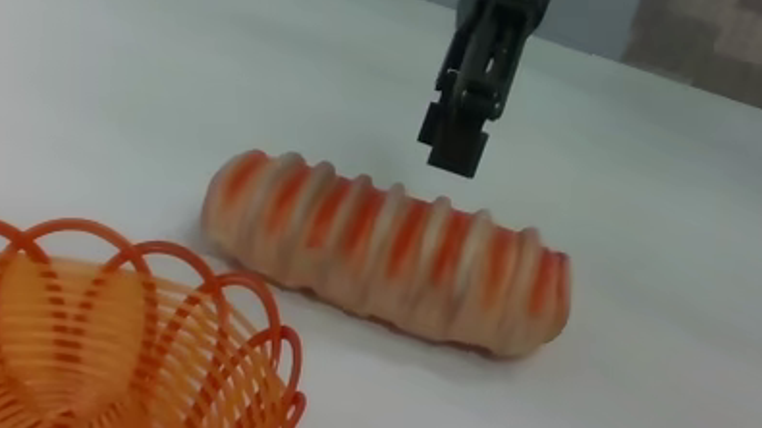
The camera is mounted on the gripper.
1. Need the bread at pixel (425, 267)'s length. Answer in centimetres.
13.9 centimetres
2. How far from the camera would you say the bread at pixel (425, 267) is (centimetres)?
41.2 centimetres
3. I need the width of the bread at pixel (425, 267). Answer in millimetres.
45 millimetres
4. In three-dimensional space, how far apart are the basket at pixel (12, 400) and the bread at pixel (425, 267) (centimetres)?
15.0 centimetres
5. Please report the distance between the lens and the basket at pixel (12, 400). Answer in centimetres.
32.5 centimetres
